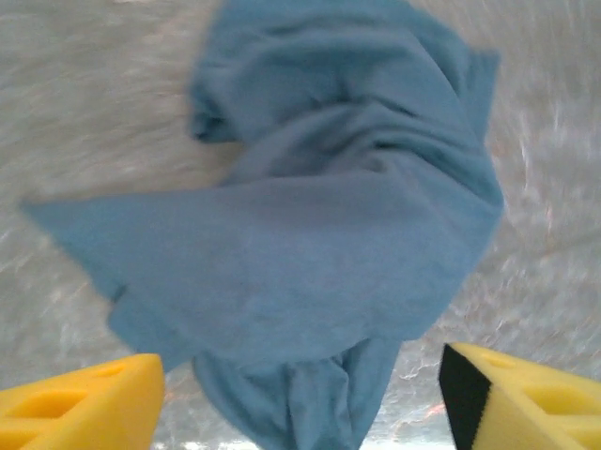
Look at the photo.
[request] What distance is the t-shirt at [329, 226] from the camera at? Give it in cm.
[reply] 21 cm
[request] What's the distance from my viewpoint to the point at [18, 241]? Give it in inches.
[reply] 10 in
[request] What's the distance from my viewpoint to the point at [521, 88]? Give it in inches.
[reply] 12 in
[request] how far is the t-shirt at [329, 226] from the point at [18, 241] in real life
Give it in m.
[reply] 0.23 m
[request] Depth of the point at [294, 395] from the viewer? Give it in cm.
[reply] 25 cm
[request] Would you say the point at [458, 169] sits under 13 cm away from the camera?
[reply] No
